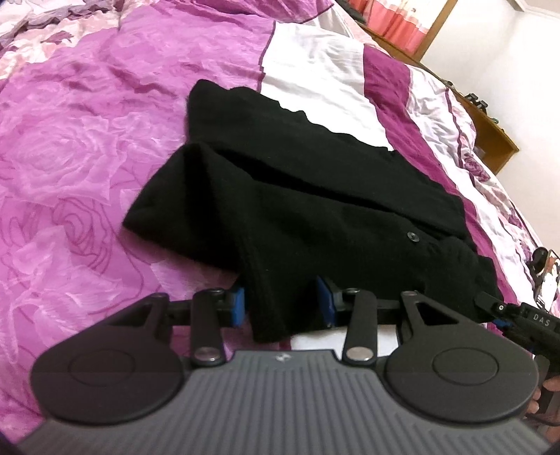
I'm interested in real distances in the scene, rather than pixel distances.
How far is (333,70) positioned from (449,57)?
258.5 cm

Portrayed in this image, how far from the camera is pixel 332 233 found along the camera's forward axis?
0.587ft

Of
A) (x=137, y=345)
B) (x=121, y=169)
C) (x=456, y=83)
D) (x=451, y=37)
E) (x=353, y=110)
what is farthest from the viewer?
(x=456, y=83)

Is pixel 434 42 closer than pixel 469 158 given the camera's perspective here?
No

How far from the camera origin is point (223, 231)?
14.5cm

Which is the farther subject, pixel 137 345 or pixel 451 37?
pixel 451 37

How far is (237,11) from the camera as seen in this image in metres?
0.70

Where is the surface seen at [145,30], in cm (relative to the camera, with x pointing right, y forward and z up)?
(-27.9, 37.0, 37.3)

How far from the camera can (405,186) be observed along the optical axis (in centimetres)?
34.2

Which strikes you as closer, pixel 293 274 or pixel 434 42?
pixel 293 274

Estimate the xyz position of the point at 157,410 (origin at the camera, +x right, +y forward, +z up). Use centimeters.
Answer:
(-2.6, 3.8, -4.1)

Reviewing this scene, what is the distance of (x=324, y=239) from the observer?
0.17 metres

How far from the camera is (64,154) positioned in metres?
0.15

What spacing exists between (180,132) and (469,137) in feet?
2.91

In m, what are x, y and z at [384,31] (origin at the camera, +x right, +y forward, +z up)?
(0.995, 1.957, 1.815)

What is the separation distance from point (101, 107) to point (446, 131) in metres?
0.87

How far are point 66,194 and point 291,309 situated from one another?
0.563ft

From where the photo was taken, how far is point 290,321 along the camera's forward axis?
0.14 meters

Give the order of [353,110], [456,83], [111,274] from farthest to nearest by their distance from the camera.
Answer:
[456,83] > [353,110] > [111,274]

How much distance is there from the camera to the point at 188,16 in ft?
1.98

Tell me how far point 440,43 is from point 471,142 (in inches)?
90.79

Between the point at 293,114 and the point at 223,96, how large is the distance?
126 mm

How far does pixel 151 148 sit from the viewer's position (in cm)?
20.6
